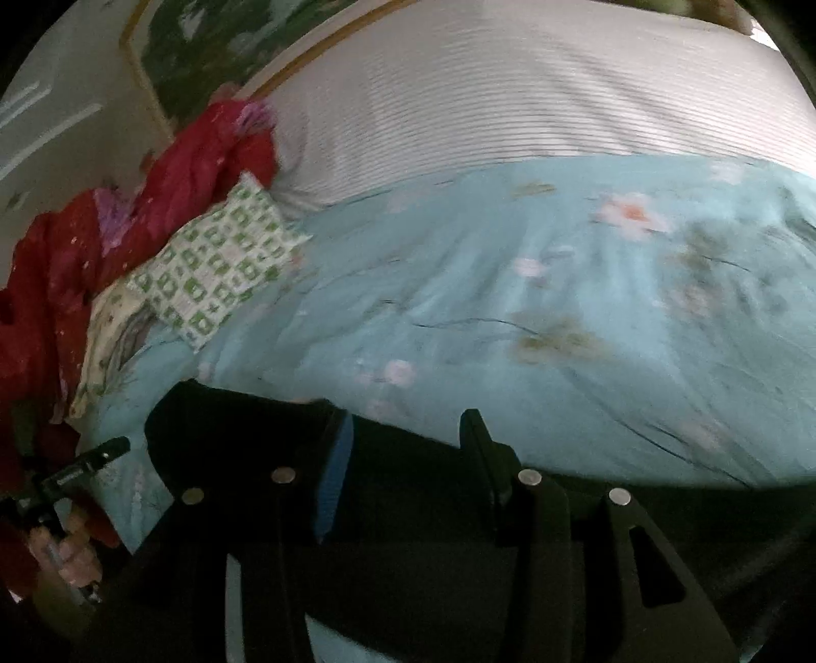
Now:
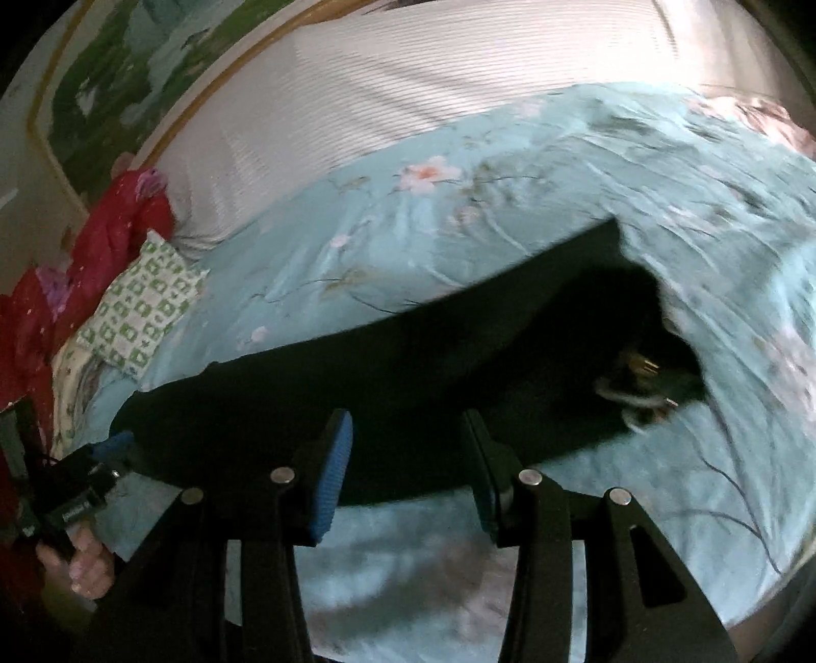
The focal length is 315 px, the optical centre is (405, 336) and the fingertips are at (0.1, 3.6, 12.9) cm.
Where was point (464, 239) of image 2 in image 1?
[703, 341]
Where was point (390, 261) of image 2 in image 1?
[615, 335]
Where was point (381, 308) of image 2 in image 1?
[622, 420]
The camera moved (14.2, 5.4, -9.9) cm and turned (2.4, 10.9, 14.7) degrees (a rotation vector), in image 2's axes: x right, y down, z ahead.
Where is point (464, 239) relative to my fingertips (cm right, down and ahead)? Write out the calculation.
In image 1: (703, 341)
Lens distortion: too large to triangulate
Depth ≈ 30.6 cm
Right of the camera ≈ 6.1 cm
Down from the camera ≈ -9.8 cm
Offset = (right, down, depth) - fingertips = (6.1, -9.8, 30.6) - (0.1, 3.6, 12.9) = (6.0, -13.4, 17.7) cm
Between the fingers? no
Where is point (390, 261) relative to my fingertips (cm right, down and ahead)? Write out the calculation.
In image 1: (615, 335)
Lens distortion: too large to triangulate
Depth ≈ 34.2 cm
Right of the camera ≈ -1.6 cm
Down from the camera ≈ -8.3 cm
Offset = (right, down, depth) - fingertips = (-1.6, -8.3, 34.2) - (0.1, 3.6, 12.9) = (-1.7, -11.9, 21.3) cm
Between the fingers? no
